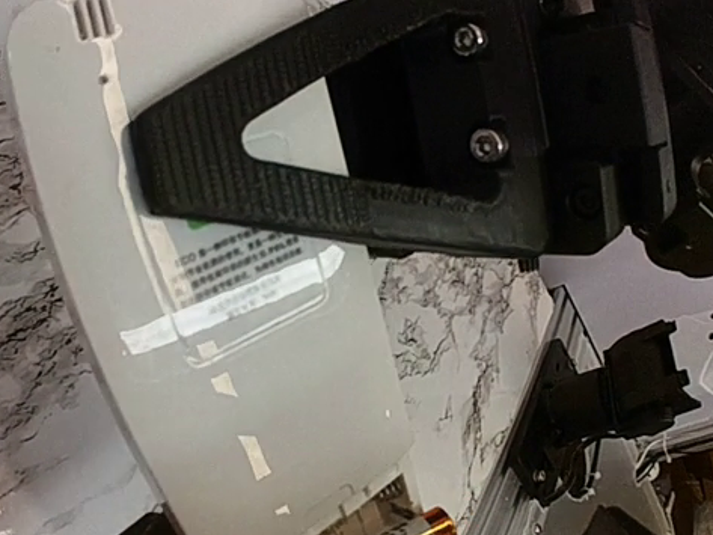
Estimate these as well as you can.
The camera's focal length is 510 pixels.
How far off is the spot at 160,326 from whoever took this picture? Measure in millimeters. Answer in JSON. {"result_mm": 72}
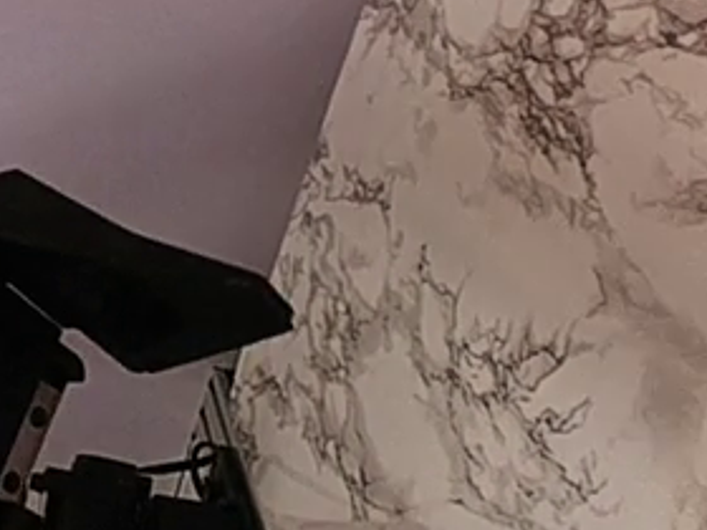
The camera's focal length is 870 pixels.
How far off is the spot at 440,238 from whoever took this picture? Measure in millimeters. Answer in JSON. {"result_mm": 433}
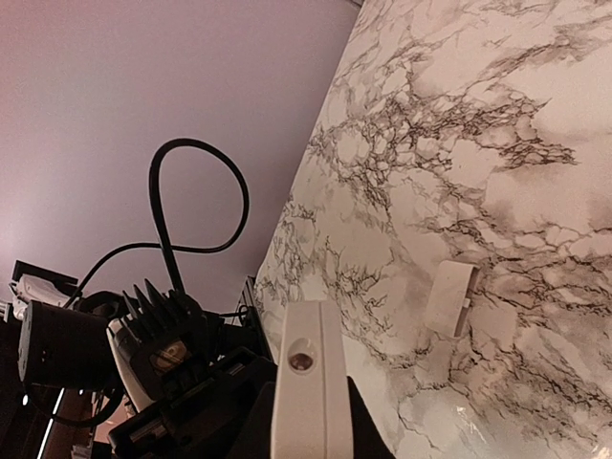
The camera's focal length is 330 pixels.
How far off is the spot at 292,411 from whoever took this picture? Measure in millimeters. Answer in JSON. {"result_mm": 66}
